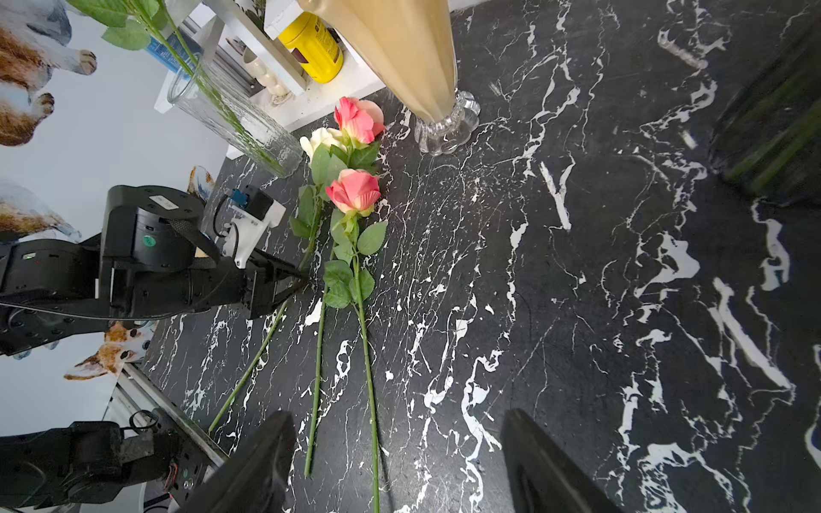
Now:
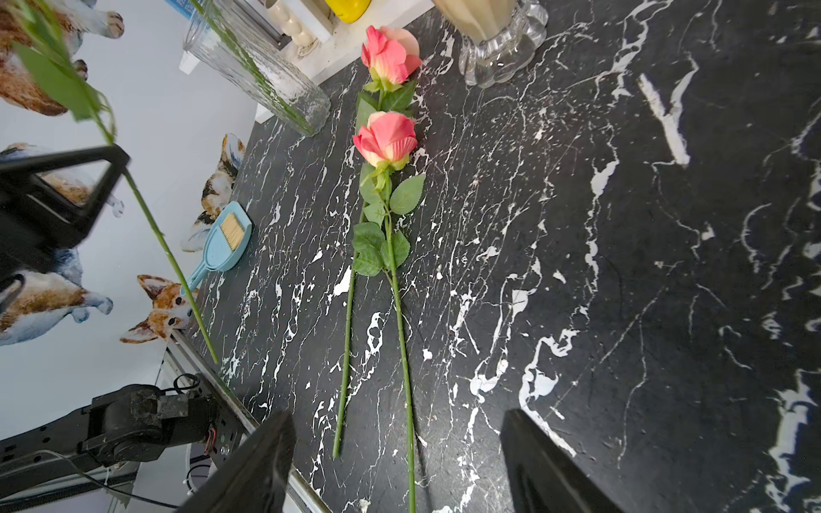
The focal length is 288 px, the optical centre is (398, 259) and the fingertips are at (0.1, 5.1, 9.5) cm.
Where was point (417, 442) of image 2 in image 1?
[381, 453]
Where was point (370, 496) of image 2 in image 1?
[338, 508]
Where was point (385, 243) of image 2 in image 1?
[353, 279]
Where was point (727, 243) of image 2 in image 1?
[593, 286]
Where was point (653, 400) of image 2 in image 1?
[551, 400]
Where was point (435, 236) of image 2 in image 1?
[396, 274]
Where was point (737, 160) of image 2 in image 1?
[598, 229]
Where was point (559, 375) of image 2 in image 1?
[490, 386]
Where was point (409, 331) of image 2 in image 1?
[374, 356]
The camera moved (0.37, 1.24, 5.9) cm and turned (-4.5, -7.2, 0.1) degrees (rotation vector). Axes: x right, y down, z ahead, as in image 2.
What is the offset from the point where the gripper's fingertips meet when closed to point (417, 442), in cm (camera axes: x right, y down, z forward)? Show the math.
In image 1: (381, 453)
Lens distortion: small, but non-square pixels can throw off triangulation
Depth ≈ 26.8 cm
Right of the camera ≈ 1.8 cm
Down from the camera ≈ 15.9 cm
Offset = (right, down, depth) - fingertips = (1.8, 15.9, 26.8) - (0.1, 5.1, 9.5) = (1.7, 10.8, 17.3) cm
Between the fingers? no
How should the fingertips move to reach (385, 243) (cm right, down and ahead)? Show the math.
In image 1: (353, 279)
Lens distortion: small, but non-square pixels can throw off triangulation
Depth ≈ 34.0 cm
Right of the camera = (x - centre x) * depth / focal length = (385 - 398) * 34.0 / 288 = -1.5 cm
Down from the camera = (y - centre y) * depth / focal length = (243 - 259) * 34.0 / 288 = -1.9 cm
Offset = (right, down, depth) - fingertips = (-1.5, -1.9, 34.0) - (0.1, 5.1, 9.5) = (-1.6, -7.0, 24.5) cm
Between the fingers? no
